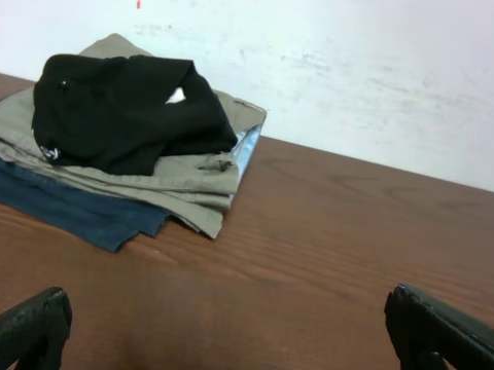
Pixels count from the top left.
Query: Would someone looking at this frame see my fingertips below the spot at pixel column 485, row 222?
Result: Yes.
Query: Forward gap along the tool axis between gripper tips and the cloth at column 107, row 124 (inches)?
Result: 9.9 inches ahead.
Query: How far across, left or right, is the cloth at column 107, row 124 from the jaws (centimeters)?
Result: Around 12.1 centimeters left.
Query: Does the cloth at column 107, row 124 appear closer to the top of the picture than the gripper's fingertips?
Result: Yes.
